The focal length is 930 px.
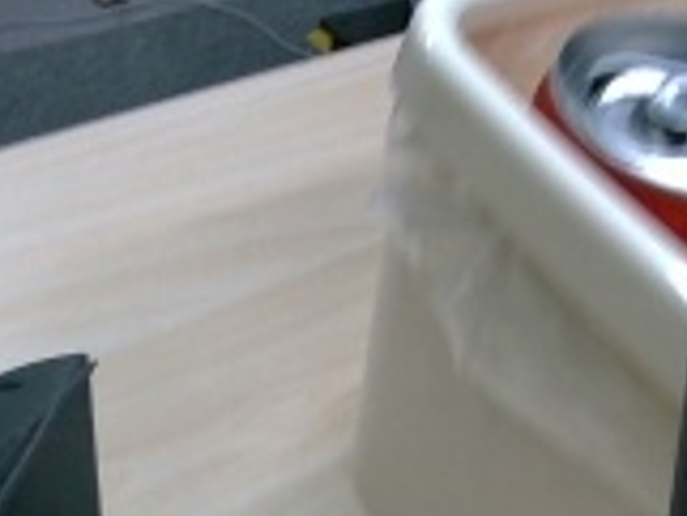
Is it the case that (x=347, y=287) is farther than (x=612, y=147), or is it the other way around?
(x=347, y=287)

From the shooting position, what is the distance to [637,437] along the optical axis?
16.2 centimetres

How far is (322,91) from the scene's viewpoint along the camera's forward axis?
0.44 meters

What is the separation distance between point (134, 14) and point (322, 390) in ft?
4.93

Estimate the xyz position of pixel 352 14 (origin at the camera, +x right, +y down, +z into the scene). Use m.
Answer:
(0.014, -0.433, 1.723)

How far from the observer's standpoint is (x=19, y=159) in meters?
0.38

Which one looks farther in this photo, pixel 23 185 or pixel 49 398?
pixel 23 185

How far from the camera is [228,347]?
320mm

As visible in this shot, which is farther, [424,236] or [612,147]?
[424,236]

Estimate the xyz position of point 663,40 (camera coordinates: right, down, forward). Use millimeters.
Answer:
(63, -42, 190)

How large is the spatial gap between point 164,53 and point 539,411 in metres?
1.53

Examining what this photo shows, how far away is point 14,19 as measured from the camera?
5.347 feet

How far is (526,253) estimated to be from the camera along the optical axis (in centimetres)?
16.9

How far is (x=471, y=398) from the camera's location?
206 millimetres

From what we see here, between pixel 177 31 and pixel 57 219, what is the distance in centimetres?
137.4

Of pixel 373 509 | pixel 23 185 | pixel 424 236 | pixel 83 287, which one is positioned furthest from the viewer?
pixel 23 185

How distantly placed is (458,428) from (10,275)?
0.19m

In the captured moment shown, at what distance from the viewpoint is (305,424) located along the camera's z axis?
0.986 ft

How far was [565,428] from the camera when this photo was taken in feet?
0.57

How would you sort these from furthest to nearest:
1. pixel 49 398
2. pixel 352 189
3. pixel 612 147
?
1. pixel 352 189
2. pixel 612 147
3. pixel 49 398

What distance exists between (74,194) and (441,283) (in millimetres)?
218

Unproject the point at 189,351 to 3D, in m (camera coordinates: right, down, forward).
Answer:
(-0.053, 0.033, 0.316)

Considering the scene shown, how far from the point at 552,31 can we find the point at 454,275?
7.2cm
